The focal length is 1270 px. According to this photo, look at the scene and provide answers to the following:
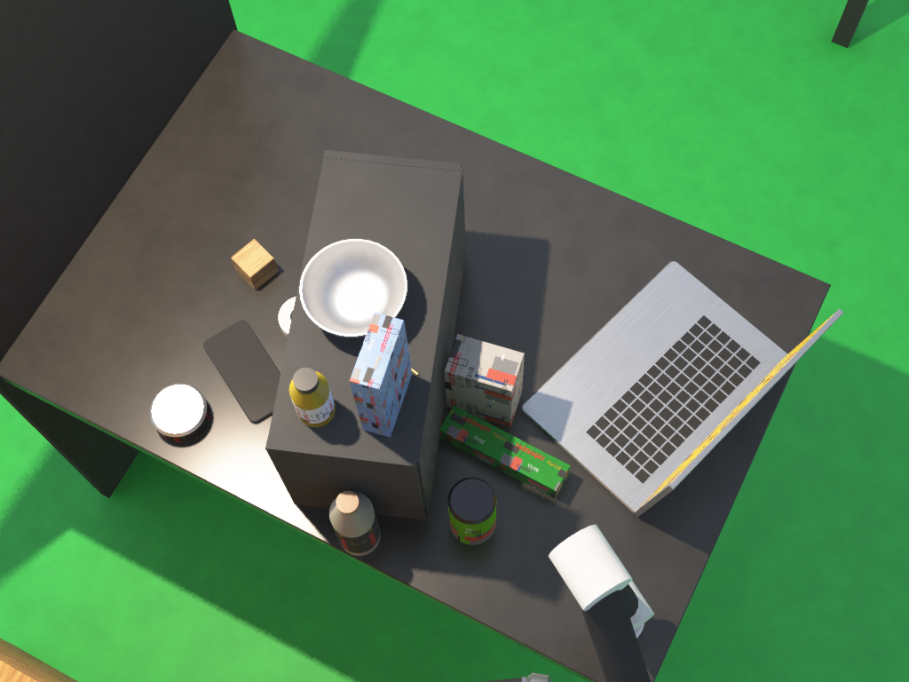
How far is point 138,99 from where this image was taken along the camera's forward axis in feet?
6.519

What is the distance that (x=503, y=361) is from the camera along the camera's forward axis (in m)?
1.753

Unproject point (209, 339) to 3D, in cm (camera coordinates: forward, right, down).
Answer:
(193.5, -37.4, -0.2)

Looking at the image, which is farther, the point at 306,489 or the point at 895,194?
the point at 895,194

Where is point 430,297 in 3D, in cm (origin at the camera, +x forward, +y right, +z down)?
(167.8, -3.2, -5.8)

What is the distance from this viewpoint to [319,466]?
1644 millimetres

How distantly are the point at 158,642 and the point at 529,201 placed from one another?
113.2 cm

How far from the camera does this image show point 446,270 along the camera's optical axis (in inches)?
66.64

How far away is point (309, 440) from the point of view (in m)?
1.604

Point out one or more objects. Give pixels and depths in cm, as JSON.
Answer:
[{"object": "box", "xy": [504, 451], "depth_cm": 181.9}, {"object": "can", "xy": [179, 413], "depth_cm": 186.0}]

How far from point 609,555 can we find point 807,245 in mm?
1656

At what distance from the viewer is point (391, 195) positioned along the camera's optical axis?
173.9 centimetres

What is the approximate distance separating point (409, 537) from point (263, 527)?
0.773 m

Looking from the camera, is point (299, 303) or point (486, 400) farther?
point (486, 400)

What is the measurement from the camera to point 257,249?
6.395 feet

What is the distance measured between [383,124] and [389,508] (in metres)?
0.664

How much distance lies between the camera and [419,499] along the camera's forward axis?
1.725 m

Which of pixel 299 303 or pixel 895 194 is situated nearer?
pixel 299 303
